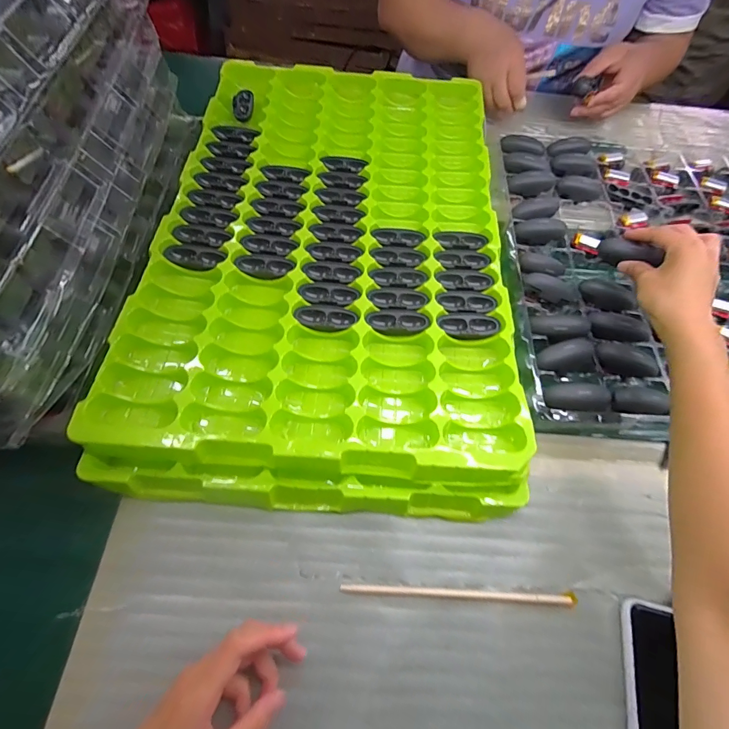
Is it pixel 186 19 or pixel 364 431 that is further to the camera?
pixel 186 19

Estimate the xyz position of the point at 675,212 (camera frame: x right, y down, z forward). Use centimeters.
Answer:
(42.9, -21.0, 50.1)

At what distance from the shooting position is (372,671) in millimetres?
279

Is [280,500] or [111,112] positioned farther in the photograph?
[111,112]

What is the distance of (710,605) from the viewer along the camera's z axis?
0.21m

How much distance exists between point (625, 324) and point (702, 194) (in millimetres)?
290

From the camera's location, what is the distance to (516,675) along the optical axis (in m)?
0.29

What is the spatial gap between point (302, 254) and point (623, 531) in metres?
0.42

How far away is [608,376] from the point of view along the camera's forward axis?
1.288 feet

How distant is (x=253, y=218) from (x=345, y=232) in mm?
113

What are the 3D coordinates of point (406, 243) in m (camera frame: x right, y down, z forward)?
(0.051, -0.146, 0.440)

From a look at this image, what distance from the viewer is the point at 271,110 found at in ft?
1.69

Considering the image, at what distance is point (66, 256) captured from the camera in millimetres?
316

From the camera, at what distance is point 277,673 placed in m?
0.27

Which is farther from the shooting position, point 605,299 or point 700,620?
point 605,299

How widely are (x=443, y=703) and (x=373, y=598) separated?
3.41 inches

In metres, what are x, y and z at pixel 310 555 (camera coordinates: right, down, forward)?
(-0.047, 0.166, 0.316)

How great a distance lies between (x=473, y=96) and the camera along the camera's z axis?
1.751 feet

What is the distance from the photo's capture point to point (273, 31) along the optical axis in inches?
54.49

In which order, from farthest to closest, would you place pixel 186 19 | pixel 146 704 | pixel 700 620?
pixel 186 19 > pixel 146 704 > pixel 700 620

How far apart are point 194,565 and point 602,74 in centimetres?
85.3

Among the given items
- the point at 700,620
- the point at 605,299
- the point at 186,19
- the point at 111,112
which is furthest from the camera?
the point at 186,19

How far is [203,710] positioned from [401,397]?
25.7 cm
